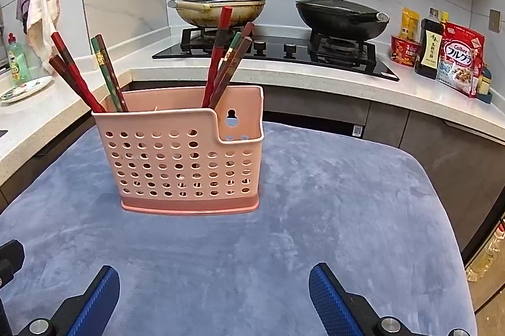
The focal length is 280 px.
(1) How must the pink basket at pixel [171, 163] translate in the camera frame (left/right, up/down, forward/back) to arrive where the red chopstick at pixel [224, 22] is? Report lengths in centimeters. No need to be exact.
Solution: Right 6 cm / up 11 cm / back 11 cm
(2) Check this for me: is the pink basket at pixel [171, 163] wider than 30 cm? Write 1 for yes and 0 for no.
Solution: 0
